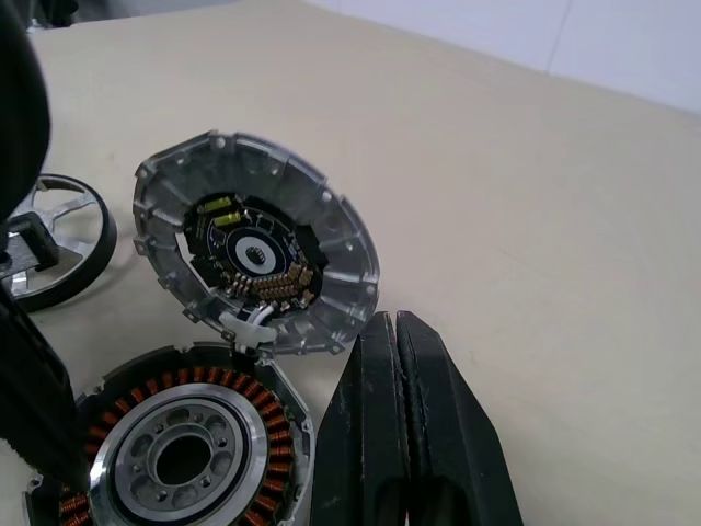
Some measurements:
Would you say the surface at x=204, y=369 or the surface at x=401, y=363 is farther from the camera?

Looking at the surface at x=204, y=369 and the surface at x=401, y=363, the one further back is the surface at x=204, y=369.

